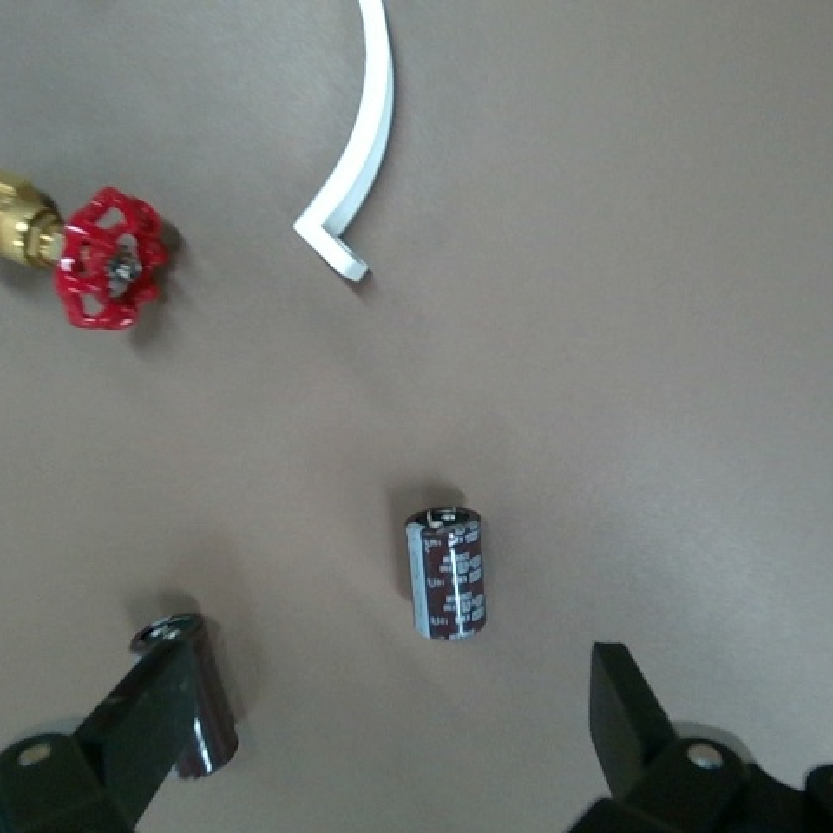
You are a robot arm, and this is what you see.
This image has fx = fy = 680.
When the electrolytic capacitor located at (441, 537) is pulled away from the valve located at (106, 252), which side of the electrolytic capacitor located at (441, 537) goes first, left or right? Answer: right
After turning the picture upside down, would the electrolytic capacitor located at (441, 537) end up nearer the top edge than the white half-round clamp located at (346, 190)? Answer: yes
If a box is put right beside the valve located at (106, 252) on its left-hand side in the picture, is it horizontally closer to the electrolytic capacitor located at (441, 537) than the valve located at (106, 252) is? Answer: no
